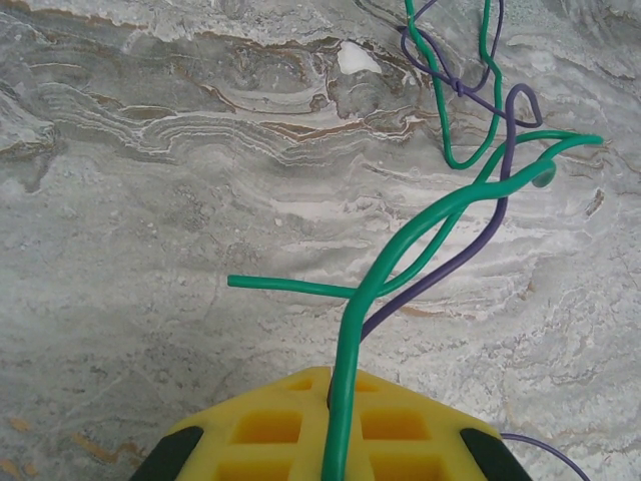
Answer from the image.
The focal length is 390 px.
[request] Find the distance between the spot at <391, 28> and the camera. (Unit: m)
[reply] Approximately 0.191 m.
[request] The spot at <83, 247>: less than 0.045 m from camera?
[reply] no
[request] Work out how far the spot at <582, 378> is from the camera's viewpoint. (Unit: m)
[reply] 0.166 m or so.
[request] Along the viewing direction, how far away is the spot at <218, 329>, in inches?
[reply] Roughly 4.7 in.
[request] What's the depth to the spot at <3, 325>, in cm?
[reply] That's 9.9 cm.
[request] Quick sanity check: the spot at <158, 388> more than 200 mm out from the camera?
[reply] no
